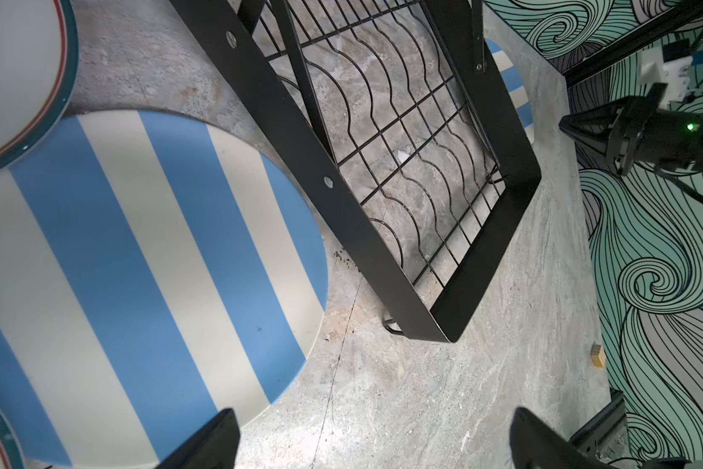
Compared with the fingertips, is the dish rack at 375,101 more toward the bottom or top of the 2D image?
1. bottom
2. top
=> 2
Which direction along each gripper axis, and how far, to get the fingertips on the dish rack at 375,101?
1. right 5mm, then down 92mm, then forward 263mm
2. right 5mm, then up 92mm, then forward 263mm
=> 2
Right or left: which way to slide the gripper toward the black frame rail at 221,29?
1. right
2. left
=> 2
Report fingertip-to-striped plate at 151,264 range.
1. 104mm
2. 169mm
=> 2
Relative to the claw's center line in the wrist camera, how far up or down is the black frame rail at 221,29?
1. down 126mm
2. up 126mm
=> 2
